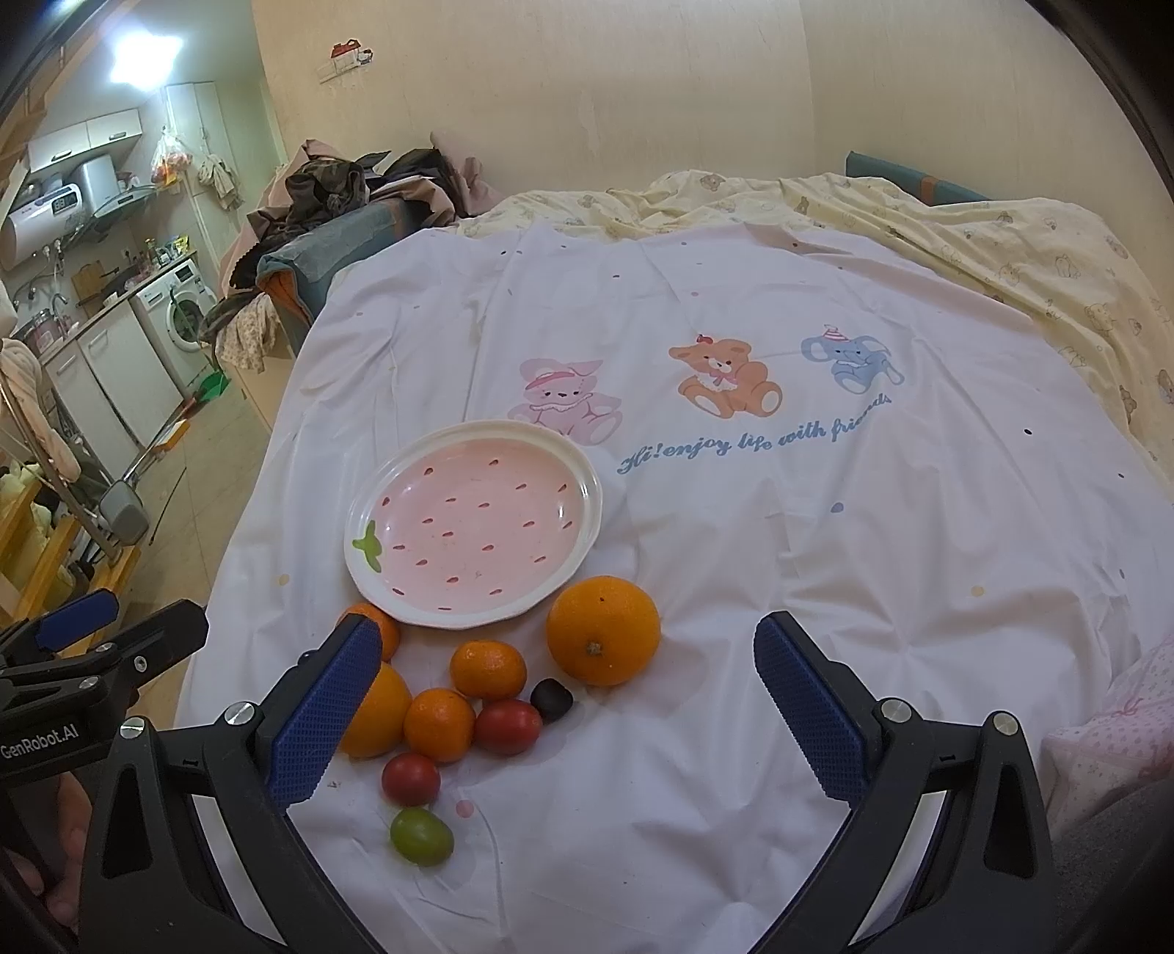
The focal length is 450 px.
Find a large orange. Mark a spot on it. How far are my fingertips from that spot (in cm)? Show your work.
Where the fingertips would meet: at (573, 613), depth: about 12.9 cm
Large orange: at (601, 624), depth: about 22.9 cm
Ahead = object depth - fingertip depth = 22.9 - 12.9 = 10.0 cm
Right of the fingertips: about 1.6 cm
Down from the fingertips: about 3.4 cm
Straight-line distance = sqrt(ahead^2 + right^2 + down^2) = sqrt(10.0^2 + 1.6^2 + 3.4^2) = 10.7 cm
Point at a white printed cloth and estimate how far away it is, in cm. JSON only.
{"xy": [817, 428], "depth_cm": 35.7}
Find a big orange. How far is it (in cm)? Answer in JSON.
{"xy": [373, 733], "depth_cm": 20.1}
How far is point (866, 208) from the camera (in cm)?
75.0
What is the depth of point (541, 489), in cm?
36.7
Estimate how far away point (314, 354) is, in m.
0.510
